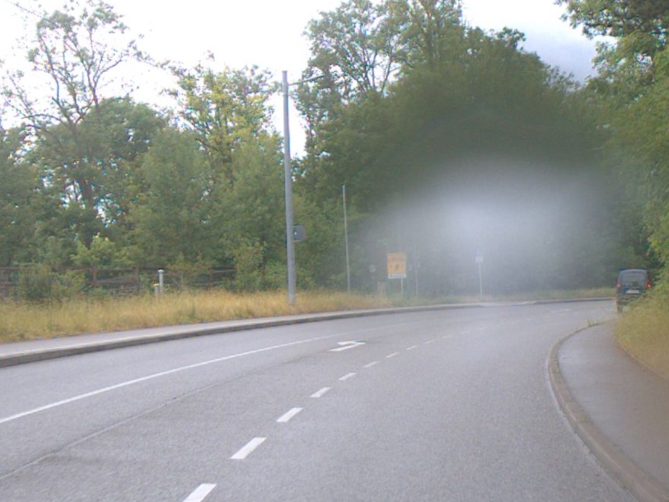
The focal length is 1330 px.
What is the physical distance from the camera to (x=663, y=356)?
18.7 meters

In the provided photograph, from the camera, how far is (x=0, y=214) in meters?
42.4

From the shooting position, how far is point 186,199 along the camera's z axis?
185ft

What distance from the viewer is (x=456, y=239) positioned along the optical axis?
7628cm

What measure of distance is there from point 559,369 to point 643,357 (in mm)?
1313

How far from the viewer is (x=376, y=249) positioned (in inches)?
3094

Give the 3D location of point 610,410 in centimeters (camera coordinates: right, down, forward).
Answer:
(304, 167, 1456)

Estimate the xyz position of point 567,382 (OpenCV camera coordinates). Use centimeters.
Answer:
(316, 170, 1803)

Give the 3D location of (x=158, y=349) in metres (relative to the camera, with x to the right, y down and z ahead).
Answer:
(-3.59, 1.91, 27.17)

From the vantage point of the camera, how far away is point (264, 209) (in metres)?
62.4

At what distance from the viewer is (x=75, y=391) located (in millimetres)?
17165

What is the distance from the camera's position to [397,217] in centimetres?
7704

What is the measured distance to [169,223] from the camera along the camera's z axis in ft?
190
